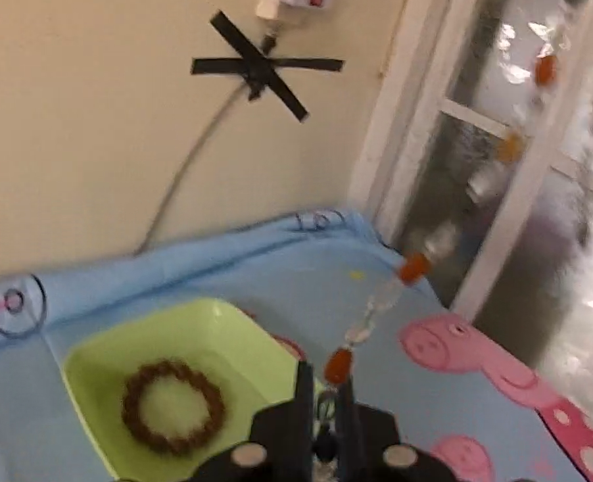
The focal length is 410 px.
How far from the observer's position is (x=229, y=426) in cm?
30.5

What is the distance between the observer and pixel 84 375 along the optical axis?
283 mm

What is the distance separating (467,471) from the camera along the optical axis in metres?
0.308

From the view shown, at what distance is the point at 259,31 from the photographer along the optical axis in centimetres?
41.1

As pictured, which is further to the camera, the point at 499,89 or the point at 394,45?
the point at 394,45

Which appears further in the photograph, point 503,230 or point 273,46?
point 503,230

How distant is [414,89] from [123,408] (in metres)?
0.589

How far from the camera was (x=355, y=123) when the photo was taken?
616mm

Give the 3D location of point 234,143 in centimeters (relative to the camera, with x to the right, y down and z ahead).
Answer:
(-7.5, -11.8, 47.7)

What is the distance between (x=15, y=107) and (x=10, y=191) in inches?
3.04

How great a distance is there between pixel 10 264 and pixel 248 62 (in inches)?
12.96

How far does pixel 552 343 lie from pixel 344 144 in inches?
17.76

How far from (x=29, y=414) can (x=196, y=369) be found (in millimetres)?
162

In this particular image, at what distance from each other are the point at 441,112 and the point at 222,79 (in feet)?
1.190

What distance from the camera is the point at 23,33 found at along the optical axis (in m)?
0.246

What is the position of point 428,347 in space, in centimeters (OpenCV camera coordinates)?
(15.6, 12.4, 45.0)

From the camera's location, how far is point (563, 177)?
1.521ft

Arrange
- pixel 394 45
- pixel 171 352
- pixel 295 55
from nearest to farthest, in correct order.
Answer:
pixel 171 352 → pixel 295 55 → pixel 394 45

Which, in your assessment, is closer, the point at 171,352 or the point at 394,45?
the point at 171,352

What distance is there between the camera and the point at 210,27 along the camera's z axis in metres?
0.371

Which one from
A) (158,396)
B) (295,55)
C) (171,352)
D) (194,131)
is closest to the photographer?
(158,396)

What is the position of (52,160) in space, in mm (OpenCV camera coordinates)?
(-227, -80, 324)

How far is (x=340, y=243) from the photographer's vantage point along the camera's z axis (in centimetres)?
58.4
